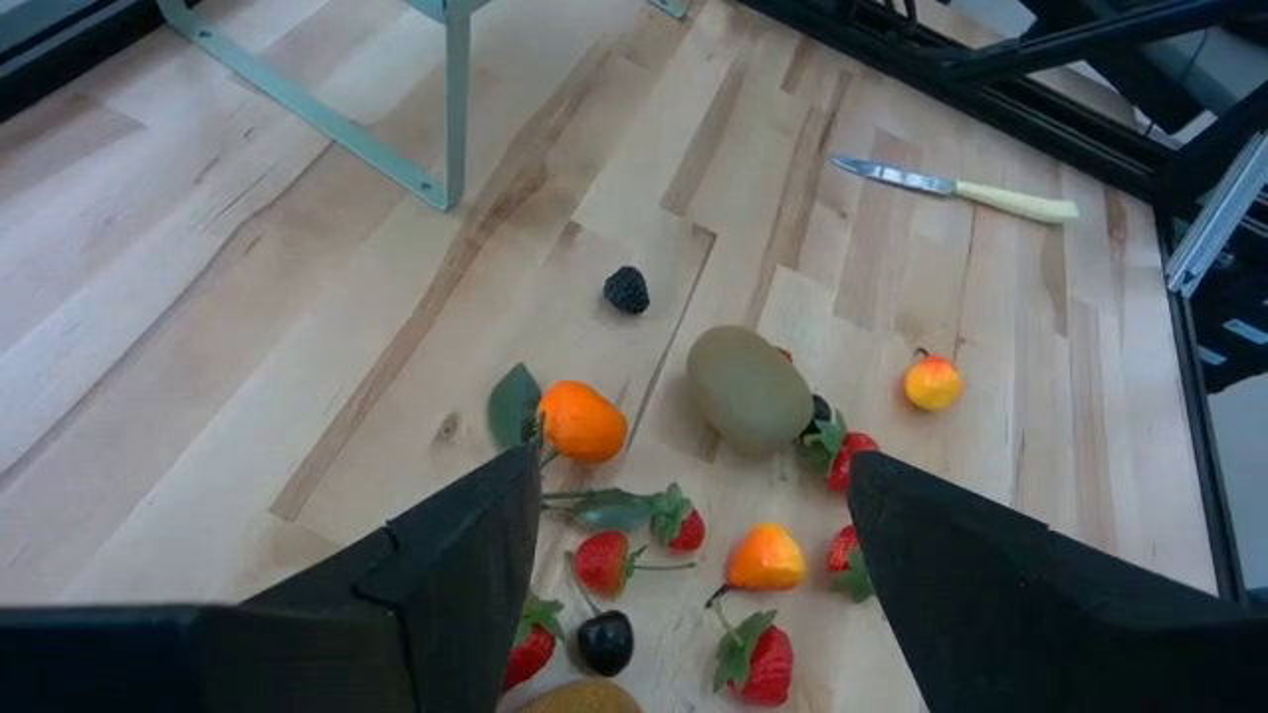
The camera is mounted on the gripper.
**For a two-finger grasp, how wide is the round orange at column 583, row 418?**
42 mm

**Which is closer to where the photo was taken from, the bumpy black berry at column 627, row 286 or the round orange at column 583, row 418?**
The round orange

